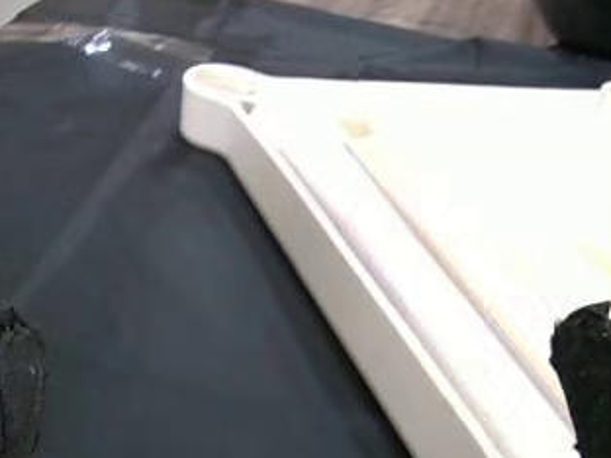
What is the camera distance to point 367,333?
1.017ft

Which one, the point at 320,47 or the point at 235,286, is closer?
the point at 235,286

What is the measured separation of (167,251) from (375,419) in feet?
0.41

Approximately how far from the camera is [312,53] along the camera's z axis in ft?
2.06

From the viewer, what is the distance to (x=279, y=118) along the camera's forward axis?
428 millimetres

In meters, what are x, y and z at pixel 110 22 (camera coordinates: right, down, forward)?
(-0.149, -0.157, 0.604)

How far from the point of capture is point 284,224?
376mm

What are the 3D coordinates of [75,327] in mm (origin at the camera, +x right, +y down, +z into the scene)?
(-91, 39, 307)

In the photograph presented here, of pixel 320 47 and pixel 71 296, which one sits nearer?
pixel 71 296

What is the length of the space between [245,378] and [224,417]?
2.4 cm

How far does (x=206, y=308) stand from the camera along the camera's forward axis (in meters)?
0.34

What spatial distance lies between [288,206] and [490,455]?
16.0cm

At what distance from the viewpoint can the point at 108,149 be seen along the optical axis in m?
0.43

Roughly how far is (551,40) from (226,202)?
0.55m

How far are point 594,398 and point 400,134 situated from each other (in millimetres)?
373

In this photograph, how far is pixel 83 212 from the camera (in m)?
0.38

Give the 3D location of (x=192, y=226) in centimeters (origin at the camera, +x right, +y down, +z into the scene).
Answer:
(-5.5, -0.1, 38.8)

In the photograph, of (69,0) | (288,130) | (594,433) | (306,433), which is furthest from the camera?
(69,0)

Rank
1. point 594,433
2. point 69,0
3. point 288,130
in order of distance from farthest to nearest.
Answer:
1. point 69,0
2. point 288,130
3. point 594,433

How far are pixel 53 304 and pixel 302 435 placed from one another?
11.4cm

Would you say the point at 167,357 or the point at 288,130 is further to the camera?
the point at 288,130

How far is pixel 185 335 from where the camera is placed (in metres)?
0.32

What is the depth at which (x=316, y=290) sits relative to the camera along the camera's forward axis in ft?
1.14
